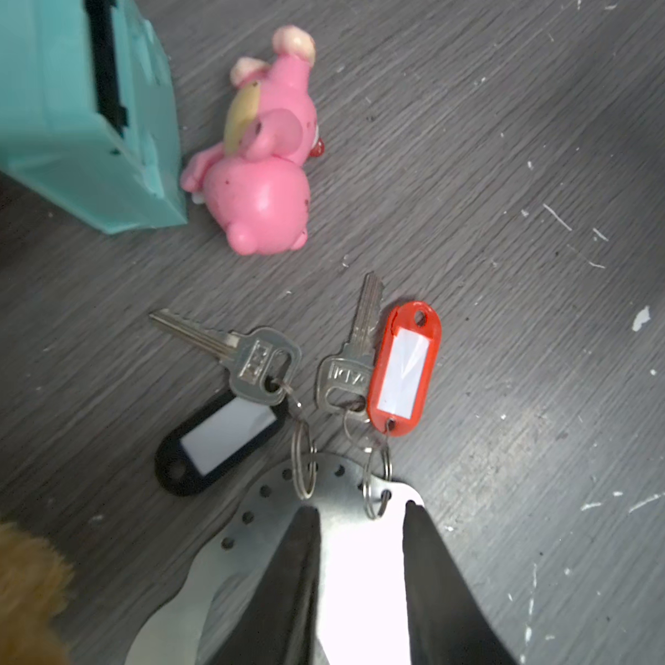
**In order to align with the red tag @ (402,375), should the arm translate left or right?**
right

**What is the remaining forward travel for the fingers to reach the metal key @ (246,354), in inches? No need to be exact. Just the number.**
2

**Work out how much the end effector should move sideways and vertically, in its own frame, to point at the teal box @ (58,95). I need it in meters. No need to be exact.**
left by 0.06; up by 0.09

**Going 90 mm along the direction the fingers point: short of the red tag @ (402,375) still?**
no

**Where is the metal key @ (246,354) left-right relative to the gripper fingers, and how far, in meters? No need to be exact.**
left by 0.04

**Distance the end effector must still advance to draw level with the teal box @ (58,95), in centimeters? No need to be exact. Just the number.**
3

